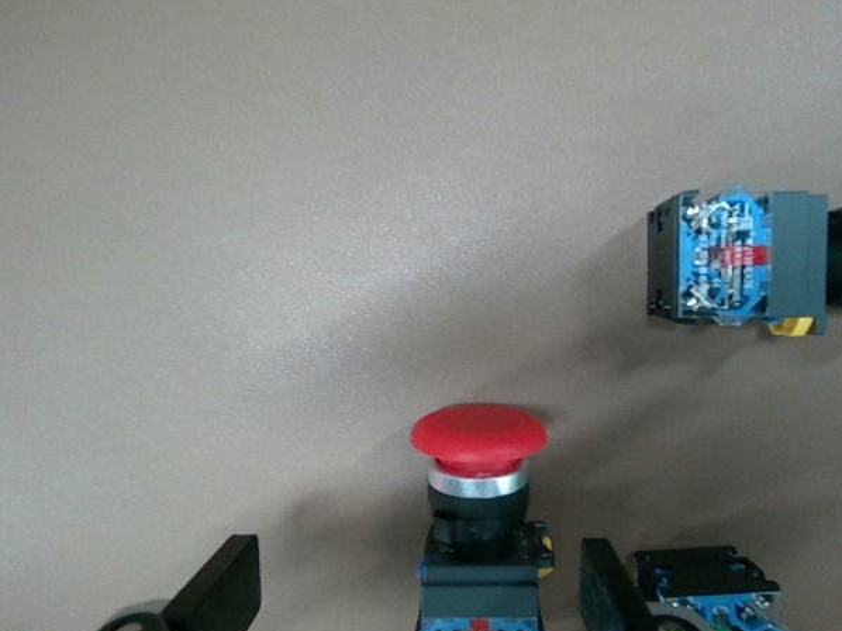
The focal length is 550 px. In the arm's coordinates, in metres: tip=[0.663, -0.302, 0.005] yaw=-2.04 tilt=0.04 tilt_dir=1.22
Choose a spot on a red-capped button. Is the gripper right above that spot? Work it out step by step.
Red-capped button: pixel (479, 541)
Where the gripper would land: (420, 549)
Gap right in the picture ≈ 0.018 m
Gap up in the picture ≈ 0.009 m
Picture right, in the arm's axes = (cos(yaw), sin(yaw)) = (cos(-2.04), sin(-2.04)) = (-0.452, -0.892)
Picture up, in the arm's axes = (-sin(yaw), cos(yaw)) = (0.892, -0.452)
Move = gap right × picture right + gap up × picture up = 0.018 × (-0.452, -0.892) + 0.009 × (0.892, -0.452) = (0.000, -0.020) m
Target = tip + move = (0.663, -0.302) + (0.000, -0.020) = (0.663, -0.322) m
Distance to move = √(0.000² + (-0.020)²) = 0.02000 m
Lined up (within 0.02 m)? 0.02000 ≥ 0.02, so no
